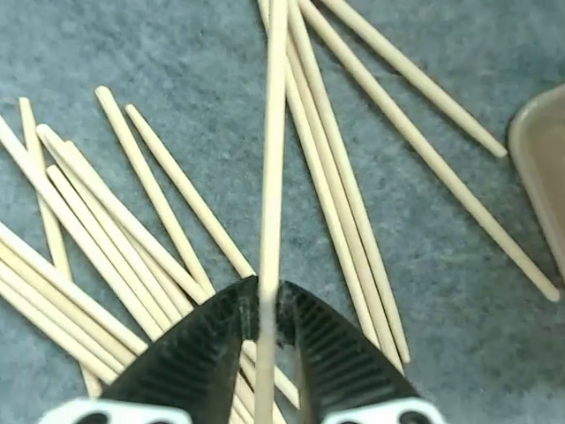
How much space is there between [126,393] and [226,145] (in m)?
0.112

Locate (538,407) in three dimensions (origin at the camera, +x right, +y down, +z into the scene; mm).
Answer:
(111, 88, 178)

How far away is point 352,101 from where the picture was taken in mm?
169

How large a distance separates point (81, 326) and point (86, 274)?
0.071 ft

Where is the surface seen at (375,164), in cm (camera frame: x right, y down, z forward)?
(3.6, -2.1, 17.1)

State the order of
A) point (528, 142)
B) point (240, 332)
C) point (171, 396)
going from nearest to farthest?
point (171, 396) < point (240, 332) < point (528, 142)

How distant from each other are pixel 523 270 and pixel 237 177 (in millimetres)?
130

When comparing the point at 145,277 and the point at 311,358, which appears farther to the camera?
the point at 145,277

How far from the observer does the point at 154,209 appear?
0.171 m

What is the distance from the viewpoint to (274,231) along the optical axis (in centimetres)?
12.5

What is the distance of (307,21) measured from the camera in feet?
0.545

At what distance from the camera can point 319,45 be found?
16.7 cm

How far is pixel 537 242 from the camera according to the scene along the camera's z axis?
0.570 ft

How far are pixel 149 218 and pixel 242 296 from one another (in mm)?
75

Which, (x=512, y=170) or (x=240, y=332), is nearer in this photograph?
(x=240, y=332)

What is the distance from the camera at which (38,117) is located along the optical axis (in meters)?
0.168

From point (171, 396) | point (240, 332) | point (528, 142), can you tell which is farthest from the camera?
point (528, 142)

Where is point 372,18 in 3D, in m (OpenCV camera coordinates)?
(0.033, -0.081, 0.167)

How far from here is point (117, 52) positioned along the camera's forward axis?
16.7 centimetres

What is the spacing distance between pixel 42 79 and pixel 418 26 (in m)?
0.159

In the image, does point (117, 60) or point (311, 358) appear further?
point (117, 60)

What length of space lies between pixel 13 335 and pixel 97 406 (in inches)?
5.40

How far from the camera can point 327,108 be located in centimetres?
16.4
